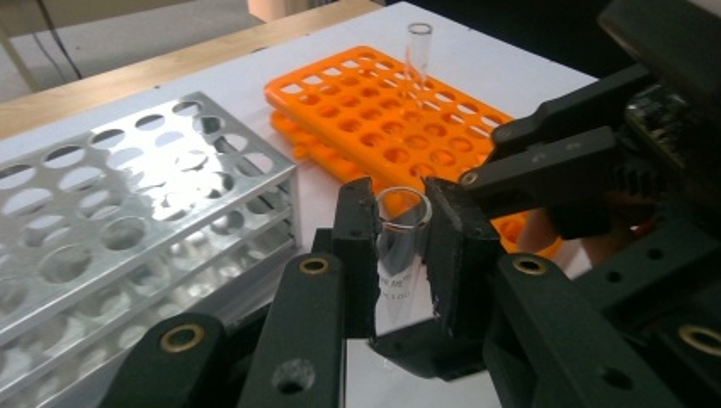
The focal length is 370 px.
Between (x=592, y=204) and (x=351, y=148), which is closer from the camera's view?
(x=592, y=204)

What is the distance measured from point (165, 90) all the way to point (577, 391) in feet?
1.37

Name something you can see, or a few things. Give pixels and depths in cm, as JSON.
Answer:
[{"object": "silver rack", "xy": [128, 230], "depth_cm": 16.6}]

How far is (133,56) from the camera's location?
1728 mm

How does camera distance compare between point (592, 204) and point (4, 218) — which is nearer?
point (592, 204)

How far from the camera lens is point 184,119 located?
0.22m

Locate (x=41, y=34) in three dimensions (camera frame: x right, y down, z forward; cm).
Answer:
(-106.1, -56.4, 122.1)

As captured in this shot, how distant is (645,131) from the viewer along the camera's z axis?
3.89 inches

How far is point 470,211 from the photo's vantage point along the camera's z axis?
9.0 cm

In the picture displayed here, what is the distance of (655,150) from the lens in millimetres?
98

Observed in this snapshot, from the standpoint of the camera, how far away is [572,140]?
116mm

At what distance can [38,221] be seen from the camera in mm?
164

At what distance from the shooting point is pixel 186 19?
2.04 meters

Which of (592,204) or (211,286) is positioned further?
(211,286)

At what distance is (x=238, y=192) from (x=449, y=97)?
203 millimetres

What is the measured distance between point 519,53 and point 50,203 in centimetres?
50.7

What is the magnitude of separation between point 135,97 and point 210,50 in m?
0.15

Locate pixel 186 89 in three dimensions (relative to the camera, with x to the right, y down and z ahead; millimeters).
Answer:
(-178, -117, 375)
